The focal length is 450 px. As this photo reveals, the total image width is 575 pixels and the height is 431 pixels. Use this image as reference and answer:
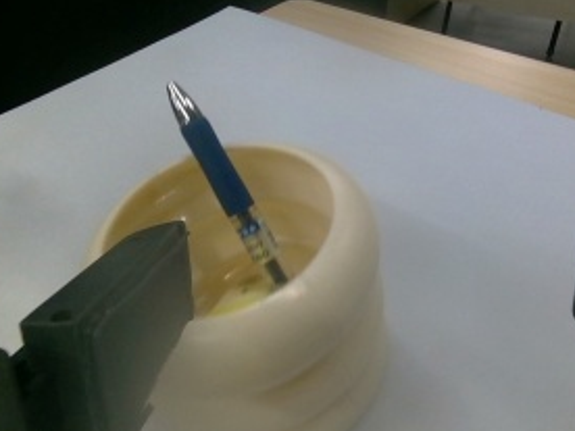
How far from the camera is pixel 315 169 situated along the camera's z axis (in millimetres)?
166

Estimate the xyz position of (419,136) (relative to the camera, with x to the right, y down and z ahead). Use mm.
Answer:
(96, -57, 318)

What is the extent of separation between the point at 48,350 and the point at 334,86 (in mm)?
350

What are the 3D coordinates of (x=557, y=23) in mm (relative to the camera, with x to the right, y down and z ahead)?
(1021, -729, 1591)

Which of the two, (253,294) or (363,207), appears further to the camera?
(253,294)

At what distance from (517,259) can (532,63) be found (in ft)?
0.836

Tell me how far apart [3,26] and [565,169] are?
0.855m

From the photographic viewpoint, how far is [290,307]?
0.125 meters

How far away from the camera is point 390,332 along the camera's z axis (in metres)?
0.218

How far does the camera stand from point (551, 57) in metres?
1.528

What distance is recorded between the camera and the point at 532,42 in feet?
5.355

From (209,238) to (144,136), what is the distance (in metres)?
0.209

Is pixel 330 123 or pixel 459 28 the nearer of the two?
pixel 330 123

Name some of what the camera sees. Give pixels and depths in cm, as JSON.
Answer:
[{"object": "blue pen", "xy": [219, 175], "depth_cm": 16.8}]

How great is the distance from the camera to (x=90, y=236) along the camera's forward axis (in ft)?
1.025

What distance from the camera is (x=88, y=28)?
864mm

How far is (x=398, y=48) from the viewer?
1.500 feet

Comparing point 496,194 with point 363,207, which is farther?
point 496,194
